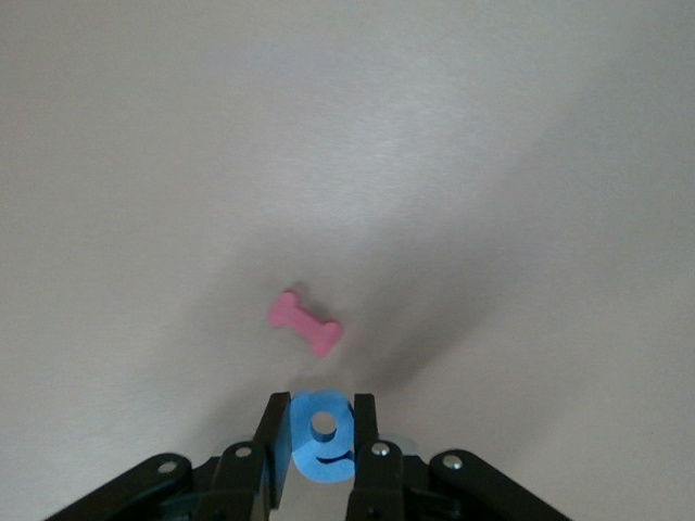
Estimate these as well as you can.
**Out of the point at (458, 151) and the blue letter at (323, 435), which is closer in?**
the blue letter at (323, 435)

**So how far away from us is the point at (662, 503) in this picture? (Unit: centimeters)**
19.1 cm

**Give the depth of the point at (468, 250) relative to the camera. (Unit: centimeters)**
18.4 cm

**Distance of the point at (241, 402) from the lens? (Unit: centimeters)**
19.0 cm

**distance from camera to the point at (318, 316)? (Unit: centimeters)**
18.7 cm

